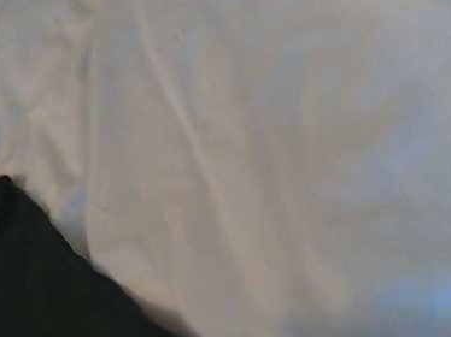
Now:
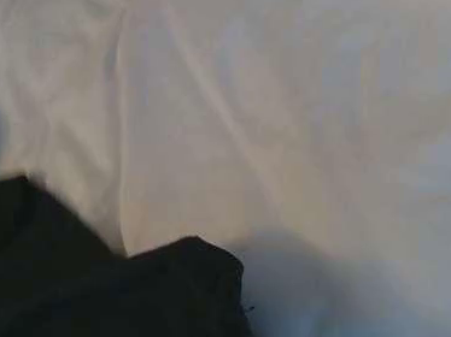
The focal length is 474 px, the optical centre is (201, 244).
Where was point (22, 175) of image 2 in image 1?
[5, 174]
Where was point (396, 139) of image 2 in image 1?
[333, 146]
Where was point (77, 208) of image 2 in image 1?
[50, 211]
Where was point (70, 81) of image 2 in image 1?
[52, 83]
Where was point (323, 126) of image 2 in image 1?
[269, 133]
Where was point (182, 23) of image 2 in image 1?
[151, 26]
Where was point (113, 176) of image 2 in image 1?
[83, 179]
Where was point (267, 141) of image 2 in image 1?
[218, 147]
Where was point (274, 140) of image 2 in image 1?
[225, 146]
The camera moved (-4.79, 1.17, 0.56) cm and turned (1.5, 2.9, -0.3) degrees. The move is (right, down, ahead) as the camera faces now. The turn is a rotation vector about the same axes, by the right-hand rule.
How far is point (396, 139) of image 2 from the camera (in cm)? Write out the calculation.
Match in image 1: (333, 146)
Lens distortion: small
Without the rotation = (333, 146) rotated by (-1.5, -2.9, 0.3) degrees = (307, 161)
Disparity in x = 307 - 396 = -89 px
Pixels from centre = 307 - 201 = 106 px
Depth = (focal length * move right - pixels from centre * move ahead) / disparity = (474 * (-4.79) - 106 * 0.56) / (-89) = (-2270.46 - 59.36) / (-89) = -2329.82 / (-89) = 26.2 cm
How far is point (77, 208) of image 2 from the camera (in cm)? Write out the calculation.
Match in image 1: (50, 211)
Lens distortion: small
Without the rotation = (50, 211) rotated by (-1.5, -2.9, 0.3) degrees = (24, 222)
Disparity in x = 24 - 77 = -53 px
Pixels from centre = 24 - 201 = -177 px
Depth = (focal length * move right - pixels from centre * move ahead) / disparity = (474 * (-4.79) - (-177) * 0.56) / (-53) = (-2270.46 - (-99.12)) / (-53) = -2171.34 / (-53) = 41.0 cm
